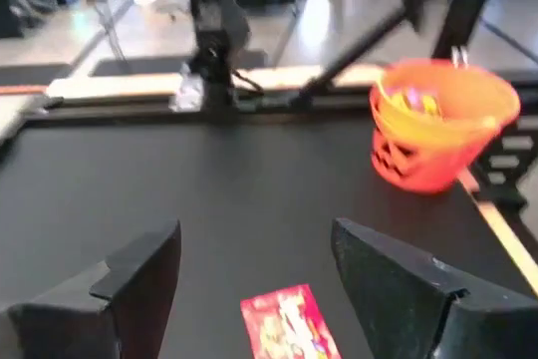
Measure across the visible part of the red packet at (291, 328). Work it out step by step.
True span ≈ 7.4 cm
Edge pixels: (249, 340), (323, 320)
Span in pixels = √((323 - 249)² + (340 - 320)²) = 77 px
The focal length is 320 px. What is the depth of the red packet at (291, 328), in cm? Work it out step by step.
Distance = focal length × true span / span in pixels = 320 × 7.4 / 77 = 30.8 cm
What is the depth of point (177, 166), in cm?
49.5
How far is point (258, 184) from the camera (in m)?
0.454
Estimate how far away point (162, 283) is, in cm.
8.6
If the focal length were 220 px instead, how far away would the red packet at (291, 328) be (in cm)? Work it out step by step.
Distance = focal length × true span / span in pixels = 220 × 7.4 / 77 = 21.1 cm
